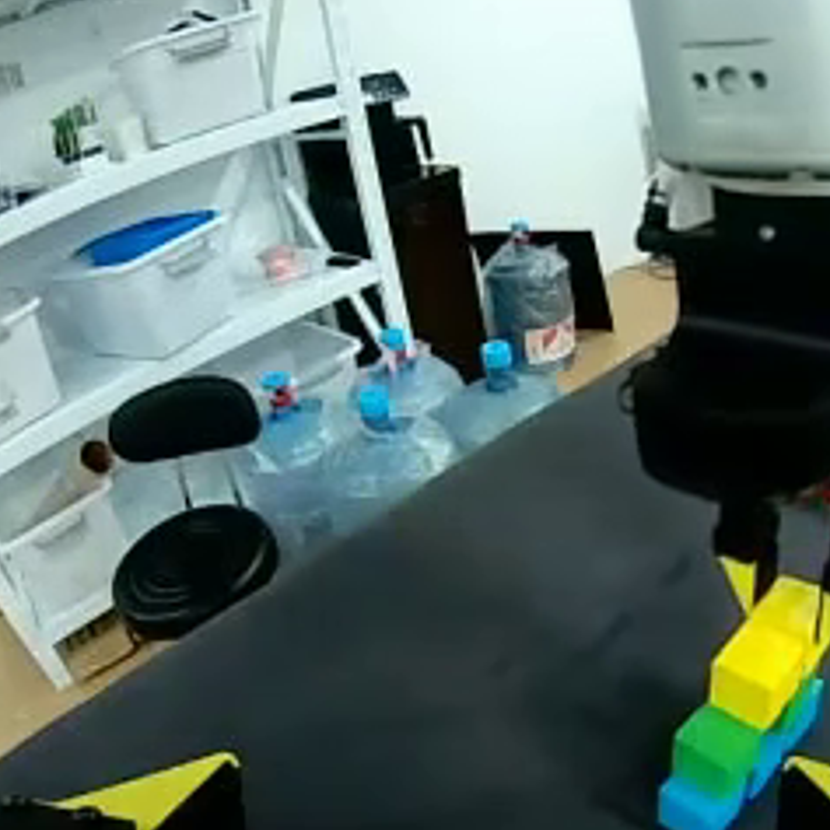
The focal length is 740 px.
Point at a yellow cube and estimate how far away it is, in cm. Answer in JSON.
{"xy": [765, 667], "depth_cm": 28.7}
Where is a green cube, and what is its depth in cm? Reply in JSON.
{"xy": [719, 754], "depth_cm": 29.0}
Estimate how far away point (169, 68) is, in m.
1.134
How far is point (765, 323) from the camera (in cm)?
21.3
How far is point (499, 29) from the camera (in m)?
2.062
